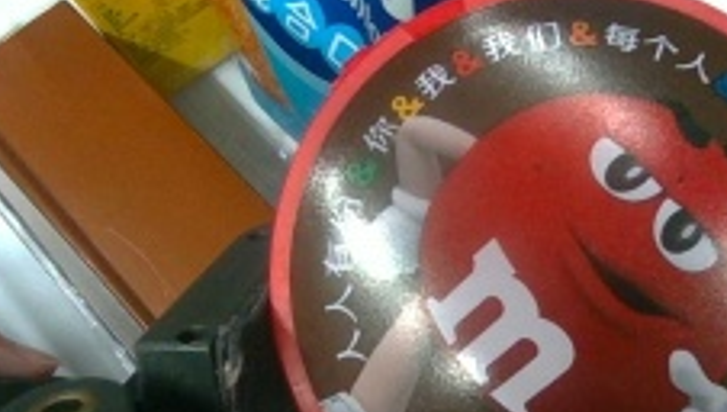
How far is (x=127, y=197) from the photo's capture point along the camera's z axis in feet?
0.71

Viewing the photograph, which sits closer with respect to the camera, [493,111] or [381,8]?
[493,111]

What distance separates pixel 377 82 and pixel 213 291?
0.096 ft

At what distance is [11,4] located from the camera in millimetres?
323

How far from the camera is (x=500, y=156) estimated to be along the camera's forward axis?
78mm

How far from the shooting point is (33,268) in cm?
28.0

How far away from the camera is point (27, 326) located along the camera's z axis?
0.27m

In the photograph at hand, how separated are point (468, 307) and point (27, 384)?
0.16 m

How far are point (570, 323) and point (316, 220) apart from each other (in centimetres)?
3.1

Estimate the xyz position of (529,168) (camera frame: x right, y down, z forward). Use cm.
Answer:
(1.9, -0.4, 7.7)

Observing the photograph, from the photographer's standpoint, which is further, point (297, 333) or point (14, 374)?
point (14, 374)

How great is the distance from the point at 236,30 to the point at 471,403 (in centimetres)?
17.7

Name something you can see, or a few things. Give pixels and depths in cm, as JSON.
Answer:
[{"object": "round red tin", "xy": [580, 217], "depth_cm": 7.6}]

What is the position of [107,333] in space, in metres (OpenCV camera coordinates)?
(-0.089, 0.045, 0.265)

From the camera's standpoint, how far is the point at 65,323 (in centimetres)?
27.1

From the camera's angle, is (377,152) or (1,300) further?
(1,300)

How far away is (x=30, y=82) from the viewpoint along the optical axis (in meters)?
0.24

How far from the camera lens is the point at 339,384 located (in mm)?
78
